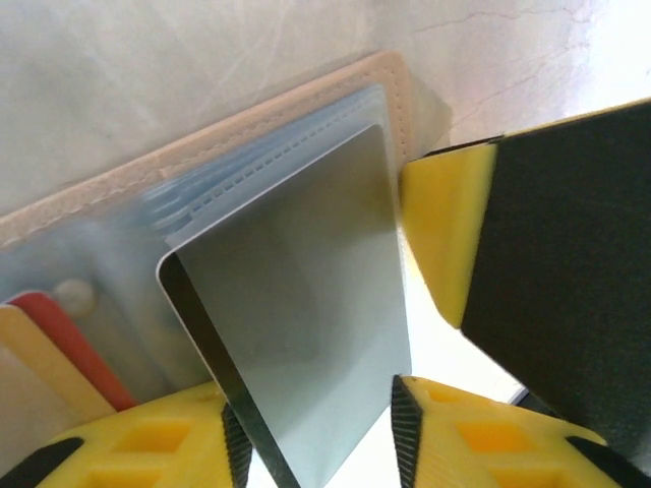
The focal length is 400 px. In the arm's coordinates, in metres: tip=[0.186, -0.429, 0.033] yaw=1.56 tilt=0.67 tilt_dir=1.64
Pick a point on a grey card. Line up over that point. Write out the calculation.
Grey card: pixel (305, 325)
Going straight down, the gripper lands at: (310, 384)
Gap right in the picture ≈ 0.000 m
Gap up in the picture ≈ 0.016 m
Picture right, in the arm's axes = (cos(yaw), sin(yaw)) = (cos(1.56), sin(1.56)) = (0.011, 1.000)
Picture up, in the arm's axes = (-sin(yaw), cos(yaw)) = (-1.000, 0.011)
Move = gap right × picture right + gap up × picture up = 0.000 × (0.011, 1.000) + 0.016 × (-1.000, 0.011) = (-0.016, 0.000) m
Target = tip + move = (0.186, -0.429) + (-0.016, 0.000) = (0.170, -0.429) m
Length of the move = √((-0.016)² + 0.000²) = 0.016 m
Lined up to begin with (within 0.02 m)? 0.016 < 0.02, so yes
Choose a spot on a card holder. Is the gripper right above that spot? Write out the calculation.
Card holder: pixel (203, 142)
Going straight down, the gripper lands at: (310, 384)
Gap right in the picture ≈ -0.016 m
Gap up in the picture ≈ 0.058 m
Picture right, in the arm's axes = (cos(yaw), sin(yaw)) = (cos(1.56), sin(1.56)) = (0.011, 1.000)
Picture up, in the arm's axes = (-sin(yaw), cos(yaw)) = (-1.000, 0.011)
Move = gap right × picture right + gap up × picture up = -0.016 × (0.011, 1.000) + 0.058 × (-1.000, 0.011) = (-0.058, -0.015) m
Target = tip + move = (0.186, -0.429) + (-0.058, -0.015) = (0.128, -0.444) m
Length of the move = √((-0.058)² + (-0.015)²) = 0.060 m
Lined up (within 0.02 m)? 0.060 ≥ 0.02, so no
